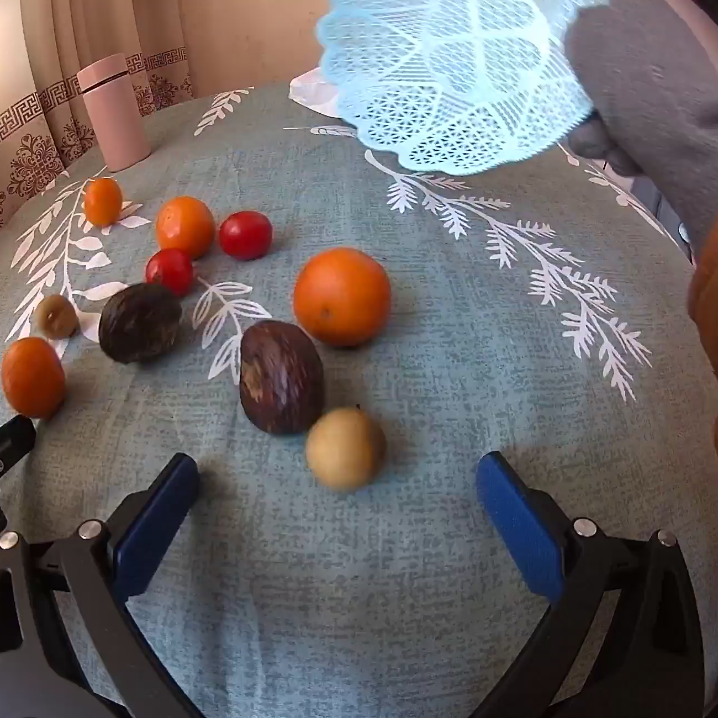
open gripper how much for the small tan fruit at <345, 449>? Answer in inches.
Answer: 1.0 in
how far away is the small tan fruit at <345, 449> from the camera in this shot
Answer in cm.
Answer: 9.6 cm
